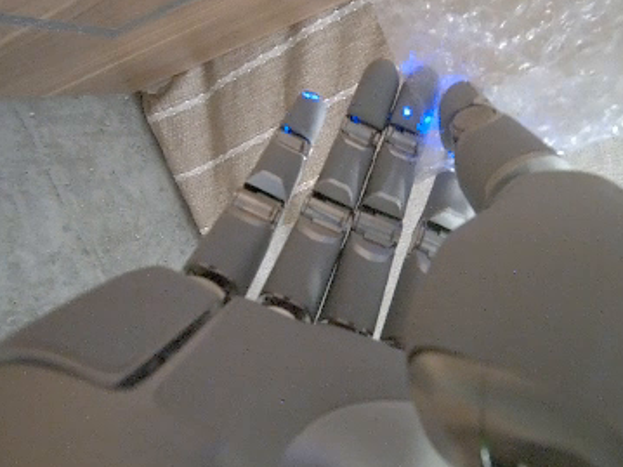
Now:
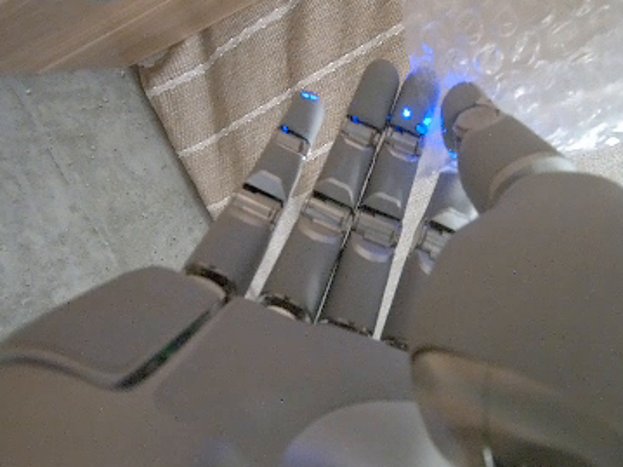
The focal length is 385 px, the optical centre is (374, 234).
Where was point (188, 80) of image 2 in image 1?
[189, 108]
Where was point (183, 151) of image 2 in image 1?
[180, 176]
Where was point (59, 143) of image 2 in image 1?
[58, 164]
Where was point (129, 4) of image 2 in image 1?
[133, 40]
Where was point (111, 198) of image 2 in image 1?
[105, 219]
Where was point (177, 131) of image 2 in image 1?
[176, 155]
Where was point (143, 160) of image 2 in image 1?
[139, 183]
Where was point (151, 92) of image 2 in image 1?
[152, 118]
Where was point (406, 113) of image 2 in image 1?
moved
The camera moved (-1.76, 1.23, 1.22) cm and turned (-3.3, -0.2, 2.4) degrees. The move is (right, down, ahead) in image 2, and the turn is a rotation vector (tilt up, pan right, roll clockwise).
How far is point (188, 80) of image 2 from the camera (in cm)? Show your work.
Same point in image 1: (189, 108)
Lens distortion: small, but non-square pixels can throw off triangulation
Depth by eye ≈ 69.4 cm
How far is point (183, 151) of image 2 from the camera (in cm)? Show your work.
Same point in image 1: (180, 176)
Lens distortion: small, but non-square pixels can throw off triangulation
Depth by eye ≈ 74.5 cm
